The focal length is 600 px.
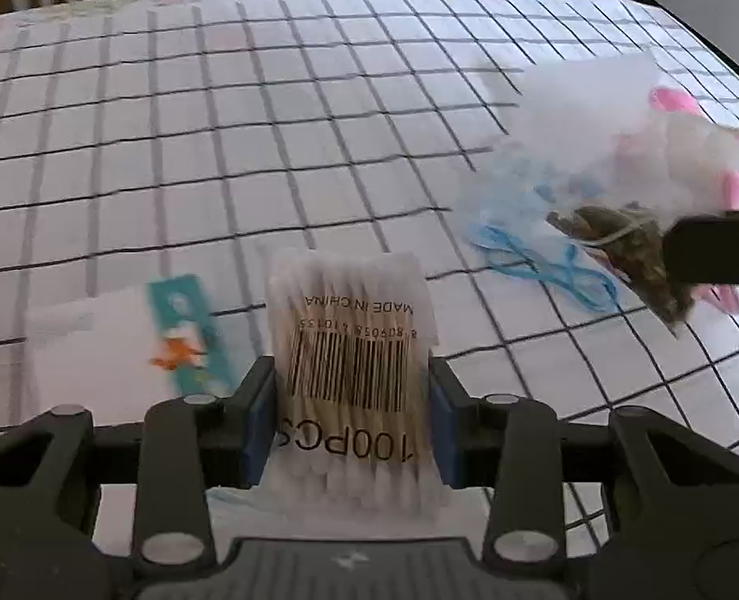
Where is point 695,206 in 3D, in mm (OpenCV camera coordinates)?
(183, -47, 298)

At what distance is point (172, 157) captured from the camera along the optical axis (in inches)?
13.58

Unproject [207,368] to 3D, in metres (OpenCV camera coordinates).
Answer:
(-0.066, 0.029, 0.239)

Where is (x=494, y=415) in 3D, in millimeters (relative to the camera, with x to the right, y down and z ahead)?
(22, 21, 105)

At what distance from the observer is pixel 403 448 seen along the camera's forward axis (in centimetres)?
14.1

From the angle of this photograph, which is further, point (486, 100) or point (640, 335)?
point (486, 100)

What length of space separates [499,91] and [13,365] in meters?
0.38

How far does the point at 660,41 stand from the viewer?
0.55m

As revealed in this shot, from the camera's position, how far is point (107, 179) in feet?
1.07

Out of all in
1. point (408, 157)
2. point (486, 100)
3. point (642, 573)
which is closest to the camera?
point (642, 573)

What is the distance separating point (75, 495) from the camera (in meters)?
0.08

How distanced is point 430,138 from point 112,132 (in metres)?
0.21

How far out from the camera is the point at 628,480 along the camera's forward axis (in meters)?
0.08

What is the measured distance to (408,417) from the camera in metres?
0.14

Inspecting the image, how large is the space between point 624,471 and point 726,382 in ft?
0.87

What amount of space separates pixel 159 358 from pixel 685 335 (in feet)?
0.90

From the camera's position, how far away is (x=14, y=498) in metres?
0.07

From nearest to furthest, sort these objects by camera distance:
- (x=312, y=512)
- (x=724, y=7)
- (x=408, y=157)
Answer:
(x=312, y=512)
(x=408, y=157)
(x=724, y=7)

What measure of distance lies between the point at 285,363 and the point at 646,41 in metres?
0.58

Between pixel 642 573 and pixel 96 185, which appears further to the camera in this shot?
pixel 96 185

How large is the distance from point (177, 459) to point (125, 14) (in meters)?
0.49

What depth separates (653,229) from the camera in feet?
0.54

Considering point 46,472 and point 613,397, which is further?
point 613,397
